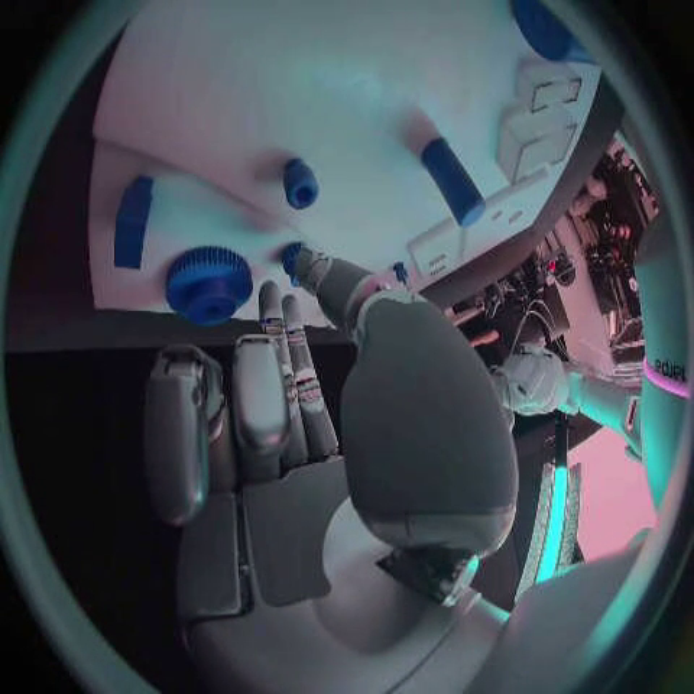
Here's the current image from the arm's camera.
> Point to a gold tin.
No gold tin in view, so I can't say.
